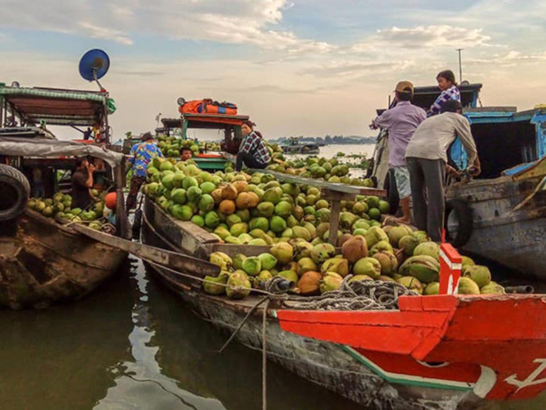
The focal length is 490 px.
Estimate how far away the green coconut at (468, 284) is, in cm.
335.9
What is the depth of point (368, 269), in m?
3.787
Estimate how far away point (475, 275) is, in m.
3.691
